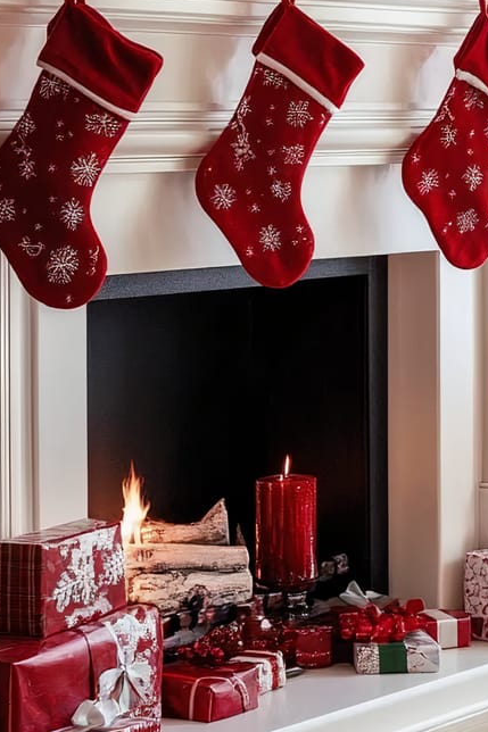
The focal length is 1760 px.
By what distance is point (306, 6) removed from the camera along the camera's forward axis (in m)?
3.63

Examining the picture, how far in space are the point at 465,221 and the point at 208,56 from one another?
0.80 meters

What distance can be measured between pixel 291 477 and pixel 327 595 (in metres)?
0.42

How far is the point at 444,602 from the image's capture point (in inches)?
167

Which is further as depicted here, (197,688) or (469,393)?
(469,393)

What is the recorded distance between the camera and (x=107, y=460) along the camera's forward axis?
3880 millimetres

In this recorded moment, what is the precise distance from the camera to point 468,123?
391cm

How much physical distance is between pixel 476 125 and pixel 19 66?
48.1 inches

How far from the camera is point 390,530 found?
431 cm

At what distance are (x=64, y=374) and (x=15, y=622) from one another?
1.54ft

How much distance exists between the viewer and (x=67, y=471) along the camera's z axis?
10.9 feet

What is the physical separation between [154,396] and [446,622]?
34.0 inches

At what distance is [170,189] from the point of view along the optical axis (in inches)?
138

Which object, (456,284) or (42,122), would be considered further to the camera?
(456,284)

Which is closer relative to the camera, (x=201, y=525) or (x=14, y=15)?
(x=14, y=15)

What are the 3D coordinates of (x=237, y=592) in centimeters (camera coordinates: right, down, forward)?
(-1, 49, 390)

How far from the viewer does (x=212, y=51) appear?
349cm

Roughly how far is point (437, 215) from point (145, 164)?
31.8 inches

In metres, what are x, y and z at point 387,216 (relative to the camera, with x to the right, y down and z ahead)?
(0.33, -0.34, 4.04)

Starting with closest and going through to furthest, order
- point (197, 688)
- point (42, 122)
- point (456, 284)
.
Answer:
point (42, 122) → point (197, 688) → point (456, 284)

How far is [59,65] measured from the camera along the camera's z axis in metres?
3.04

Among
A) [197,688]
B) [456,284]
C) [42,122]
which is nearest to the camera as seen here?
[42,122]

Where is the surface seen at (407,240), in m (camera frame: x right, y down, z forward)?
(0.38, -0.29, 4.09)
